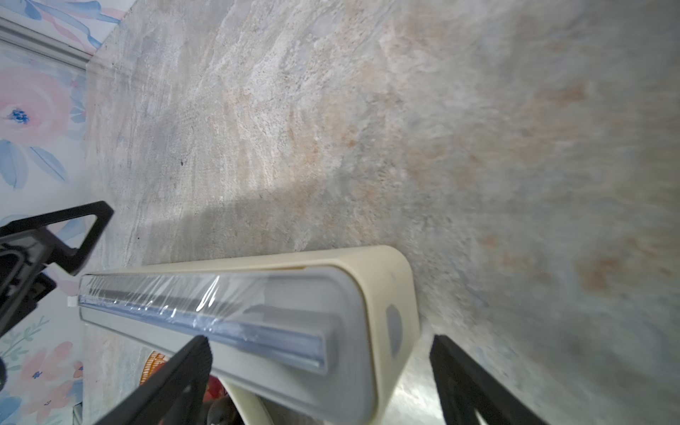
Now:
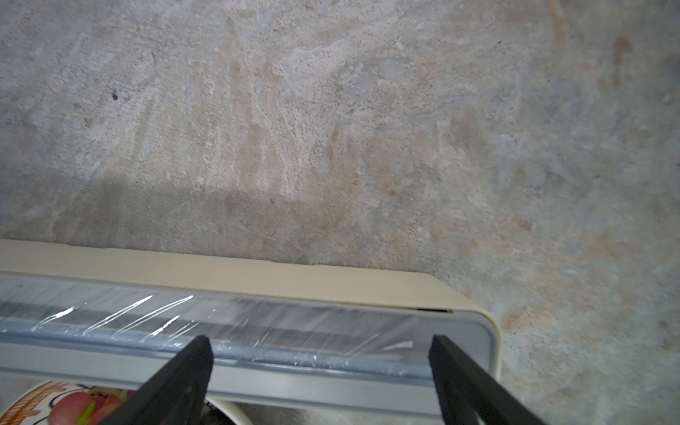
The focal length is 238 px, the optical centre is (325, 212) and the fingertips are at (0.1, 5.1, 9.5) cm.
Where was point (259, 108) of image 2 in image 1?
[242, 126]
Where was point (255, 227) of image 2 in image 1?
[254, 223]
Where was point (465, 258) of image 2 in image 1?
[468, 187]
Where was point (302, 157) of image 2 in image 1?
[273, 149]
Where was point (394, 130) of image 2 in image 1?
[338, 78]
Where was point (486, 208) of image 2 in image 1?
[479, 103]
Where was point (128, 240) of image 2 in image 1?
[196, 256]
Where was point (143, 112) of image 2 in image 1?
[192, 166]
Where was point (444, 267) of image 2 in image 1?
[439, 208]
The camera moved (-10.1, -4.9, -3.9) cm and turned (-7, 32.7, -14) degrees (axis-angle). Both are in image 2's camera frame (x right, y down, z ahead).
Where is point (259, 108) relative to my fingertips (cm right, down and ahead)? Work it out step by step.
In image 1: (242, 126)
Lens distortion: small
Corrected for the turn = (242, 126) rotated by (7, -32.7, 14) degrees = (56, -15)
Disparity in x = 56 − 259 = -203 px
Pixels from centre = 56 − 325 = -269 px
Depth = (focal length × move right − pixels from centre × move ahead) / disparity = (238 × (-10.1) − (-269) × (-3.9)) / (-203) = (-2403.8 − 1049.1) / (-203) = -3452.9 / (-203) = 17.0 cm
Right of the camera ≈ -4.7 cm
Down from the camera ≈ -6.9 cm
Offset = (right, down, depth) − fingertips = (-4.7, -6.9, 17.0) − (0.1, 5.1, 9.5) = (-4.8, -12.0, 7.5) cm
Between the fingers? no
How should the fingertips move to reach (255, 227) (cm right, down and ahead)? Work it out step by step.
In image 1: (254, 223)
Lens distortion: small
Corrected for the turn = (254, 223) rotated by (7, -32.7, 14) degrees = (52, 143)
Disparity in x = 52 − 255 = -203 px
Pixels from centre = 52 − 325 = -273 px
Depth = (focal length × move right − pixels from centre × move ahead) / disparity = (238 × (-10.1) − (-273) × (-3.9)) / (-203) = (-2403.8 − 1064.7) / (-203) = -3468.5 / (-203) = 17.1 cm
Right of the camera = (x − centre x) × depth / focal length = (255 − 325) × 17.1 / 238 = -5.0 cm
Down from the camera = (y − centre y) × depth / focal length = (227 − 212) × 17.1 / 238 = 1.1 cm
Offset = (right, down, depth) − fingertips = (-5.0, 1.1, 17.1) − (0.1, 5.1, 9.5) = (-5.1, -4.0, 7.6) cm
Between the fingers? no
